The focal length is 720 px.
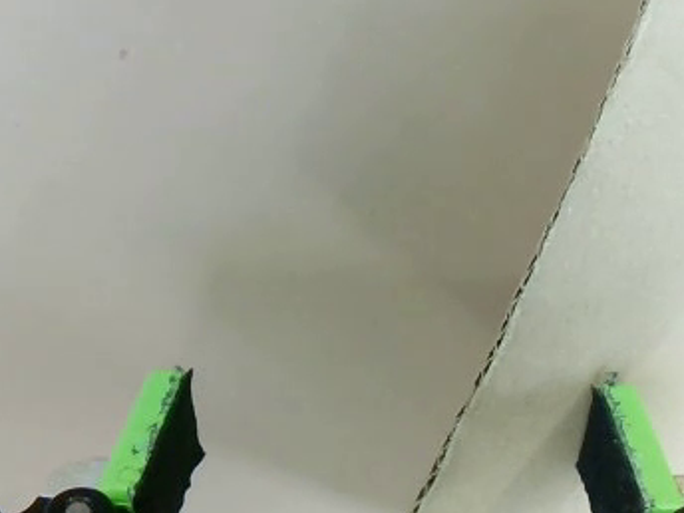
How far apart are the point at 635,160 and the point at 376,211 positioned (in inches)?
6.32

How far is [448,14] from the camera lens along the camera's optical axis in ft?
0.866

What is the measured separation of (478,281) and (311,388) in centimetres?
8.1

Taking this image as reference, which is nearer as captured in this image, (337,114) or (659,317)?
(659,317)

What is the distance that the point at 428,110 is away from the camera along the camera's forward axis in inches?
10.69

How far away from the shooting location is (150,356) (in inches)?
11.63

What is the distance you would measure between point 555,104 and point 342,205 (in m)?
0.093

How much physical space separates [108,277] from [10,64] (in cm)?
10.0

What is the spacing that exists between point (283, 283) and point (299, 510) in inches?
4.09

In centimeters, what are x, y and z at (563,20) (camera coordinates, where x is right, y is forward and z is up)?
(8.7, 26.3, 9.1)

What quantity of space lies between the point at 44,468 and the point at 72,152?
0.484ft

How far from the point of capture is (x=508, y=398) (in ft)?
0.430

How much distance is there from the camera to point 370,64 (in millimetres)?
269

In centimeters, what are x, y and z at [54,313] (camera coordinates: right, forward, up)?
(-12.4, 29.4, -2.5)

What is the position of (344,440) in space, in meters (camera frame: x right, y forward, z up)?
(0.001, 0.299, -0.078)

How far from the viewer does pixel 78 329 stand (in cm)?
29.5

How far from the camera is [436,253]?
0.926 feet

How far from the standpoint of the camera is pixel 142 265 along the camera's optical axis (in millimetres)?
288

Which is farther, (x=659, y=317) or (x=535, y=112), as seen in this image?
(x=535, y=112)

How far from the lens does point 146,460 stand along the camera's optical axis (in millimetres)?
113
